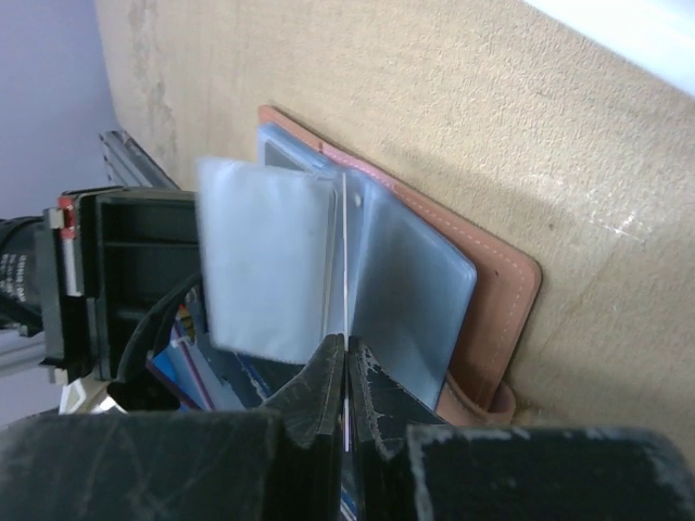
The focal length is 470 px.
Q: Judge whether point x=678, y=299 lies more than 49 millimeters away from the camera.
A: yes
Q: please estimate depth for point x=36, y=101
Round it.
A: 59 centimeters
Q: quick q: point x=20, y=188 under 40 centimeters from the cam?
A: no
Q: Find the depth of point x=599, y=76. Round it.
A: 10 centimeters
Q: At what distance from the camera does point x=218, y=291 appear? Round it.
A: 19 centimeters
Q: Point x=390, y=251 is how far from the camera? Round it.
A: 17 centimeters
